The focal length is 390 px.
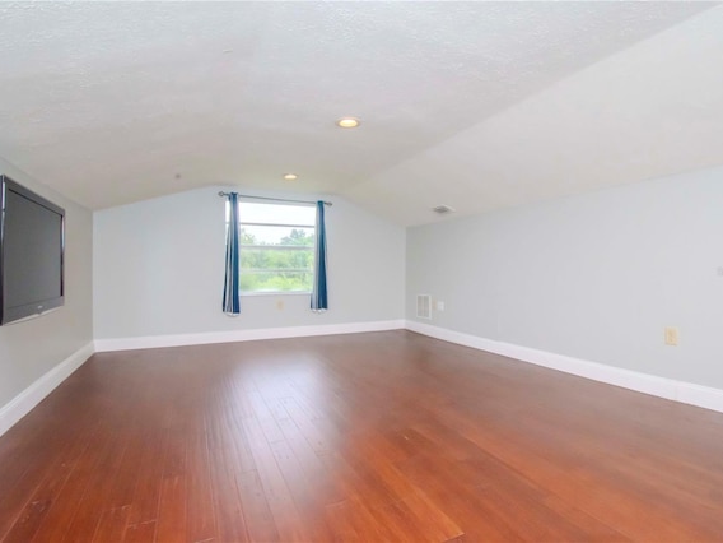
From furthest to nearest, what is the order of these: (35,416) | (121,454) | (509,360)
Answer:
(509,360) > (35,416) > (121,454)

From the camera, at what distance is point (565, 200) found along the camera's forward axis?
12.2 ft

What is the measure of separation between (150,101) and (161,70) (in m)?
0.38

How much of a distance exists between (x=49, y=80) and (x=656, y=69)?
2781mm

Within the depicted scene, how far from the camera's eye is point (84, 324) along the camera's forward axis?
13.5 ft

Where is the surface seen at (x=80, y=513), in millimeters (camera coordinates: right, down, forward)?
(-1142, 981, 1550)

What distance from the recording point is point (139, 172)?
10.9ft

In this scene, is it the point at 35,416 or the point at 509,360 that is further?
the point at 509,360

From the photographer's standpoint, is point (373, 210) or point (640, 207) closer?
point (640, 207)

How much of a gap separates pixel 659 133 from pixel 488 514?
2484mm

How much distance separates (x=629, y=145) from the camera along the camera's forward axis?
2677mm

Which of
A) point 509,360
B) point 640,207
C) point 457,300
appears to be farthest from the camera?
point 457,300

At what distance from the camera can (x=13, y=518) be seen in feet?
4.97

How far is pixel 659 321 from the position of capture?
3.03 m

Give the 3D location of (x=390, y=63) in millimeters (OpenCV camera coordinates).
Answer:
(135, -993, 1846)

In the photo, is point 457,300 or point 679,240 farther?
point 457,300

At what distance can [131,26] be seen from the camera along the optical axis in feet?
4.32

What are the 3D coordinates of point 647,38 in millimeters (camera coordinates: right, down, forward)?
(1275, -1038, 1747)

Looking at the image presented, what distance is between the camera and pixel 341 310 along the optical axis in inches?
228

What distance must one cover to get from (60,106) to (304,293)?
3.96 m

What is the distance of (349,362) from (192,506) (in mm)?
2488

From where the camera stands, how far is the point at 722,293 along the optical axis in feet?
8.88

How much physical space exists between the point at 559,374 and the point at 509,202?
5.89 ft
